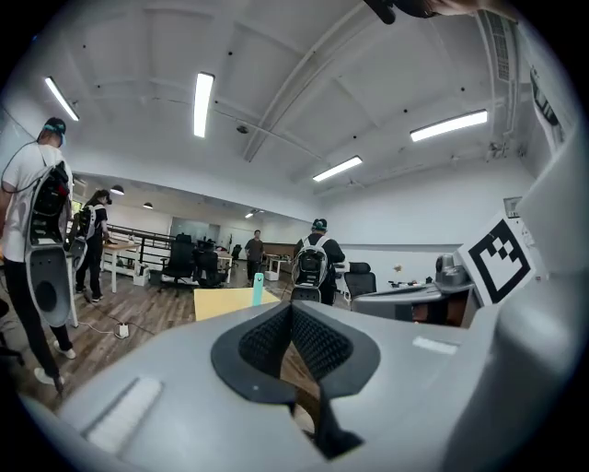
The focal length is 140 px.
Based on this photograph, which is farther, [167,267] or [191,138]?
[191,138]

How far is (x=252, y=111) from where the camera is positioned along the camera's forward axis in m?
2.11

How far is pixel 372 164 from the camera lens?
2.95 m

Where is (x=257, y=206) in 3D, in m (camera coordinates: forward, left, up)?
(3.720, 0.981, 0.760)

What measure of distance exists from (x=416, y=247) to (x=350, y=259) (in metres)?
1.87

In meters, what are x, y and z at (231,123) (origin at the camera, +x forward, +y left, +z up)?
(2.363, 1.316, 2.395)

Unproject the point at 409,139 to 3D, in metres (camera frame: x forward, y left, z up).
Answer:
(1.942, -2.305, 1.882)

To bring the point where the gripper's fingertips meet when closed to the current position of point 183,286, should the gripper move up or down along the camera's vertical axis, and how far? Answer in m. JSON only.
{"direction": "down", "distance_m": 1.105}

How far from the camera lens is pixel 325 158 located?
317.4cm

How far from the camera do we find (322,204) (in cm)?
502.4

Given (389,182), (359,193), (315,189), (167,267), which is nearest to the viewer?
(167,267)

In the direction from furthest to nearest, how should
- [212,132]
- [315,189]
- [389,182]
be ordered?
[315,189]
[389,182]
[212,132]

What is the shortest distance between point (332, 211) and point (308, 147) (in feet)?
7.64

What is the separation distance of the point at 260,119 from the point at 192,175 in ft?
6.68

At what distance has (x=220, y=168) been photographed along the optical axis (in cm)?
312.6

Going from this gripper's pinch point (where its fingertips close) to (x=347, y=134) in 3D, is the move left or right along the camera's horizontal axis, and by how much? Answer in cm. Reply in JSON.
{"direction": "right", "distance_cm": 110.8}

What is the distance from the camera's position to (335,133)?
7.919 ft

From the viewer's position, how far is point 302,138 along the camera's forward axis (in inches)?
107.06

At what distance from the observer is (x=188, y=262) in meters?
2.46

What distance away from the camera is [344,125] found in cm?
219.1

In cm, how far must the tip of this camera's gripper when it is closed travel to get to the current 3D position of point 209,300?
100.4

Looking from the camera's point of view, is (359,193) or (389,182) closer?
(389,182)

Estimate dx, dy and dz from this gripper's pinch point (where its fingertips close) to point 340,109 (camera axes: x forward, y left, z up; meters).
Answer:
(1.762, -0.821, 2.251)

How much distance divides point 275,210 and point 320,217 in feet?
5.99

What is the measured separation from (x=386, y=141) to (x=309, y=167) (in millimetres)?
2065

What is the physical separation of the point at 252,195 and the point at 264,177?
0.70 meters

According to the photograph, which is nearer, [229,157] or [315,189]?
[229,157]
